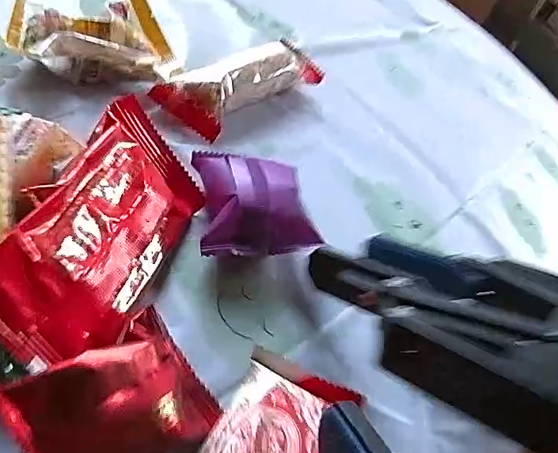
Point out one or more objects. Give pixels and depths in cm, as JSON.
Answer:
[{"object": "purple packet", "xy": [253, 209], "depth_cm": 20.6}, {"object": "red foil packet", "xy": [107, 418], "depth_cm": 14.0}, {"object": "yellow-ended packet", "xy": [91, 39], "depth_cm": 25.7}, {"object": "red-ended biscuit bar", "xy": [241, 86], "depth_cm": 28.8}, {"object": "large red packet", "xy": [87, 244], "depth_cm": 17.4}]

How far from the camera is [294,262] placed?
0.791 ft

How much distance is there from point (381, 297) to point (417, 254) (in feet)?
0.19

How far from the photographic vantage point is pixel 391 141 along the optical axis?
1.134ft

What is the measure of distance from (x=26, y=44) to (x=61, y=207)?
135 mm

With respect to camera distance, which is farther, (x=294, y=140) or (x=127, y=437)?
(x=294, y=140)

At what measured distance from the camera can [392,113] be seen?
14.67 inches

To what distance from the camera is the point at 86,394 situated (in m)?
0.14

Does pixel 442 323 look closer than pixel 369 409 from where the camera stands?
Yes

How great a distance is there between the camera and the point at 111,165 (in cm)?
19.6

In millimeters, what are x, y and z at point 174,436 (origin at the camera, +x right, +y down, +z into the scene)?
(-32, 70, 148)

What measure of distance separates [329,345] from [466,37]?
541mm

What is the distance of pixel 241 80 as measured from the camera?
288 millimetres

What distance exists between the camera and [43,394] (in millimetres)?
134

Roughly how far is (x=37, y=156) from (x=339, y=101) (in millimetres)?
226

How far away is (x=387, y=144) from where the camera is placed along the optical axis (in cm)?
34.1

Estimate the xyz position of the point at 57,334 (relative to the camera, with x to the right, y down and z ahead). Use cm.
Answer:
(-7.6, 3.8, 15.3)
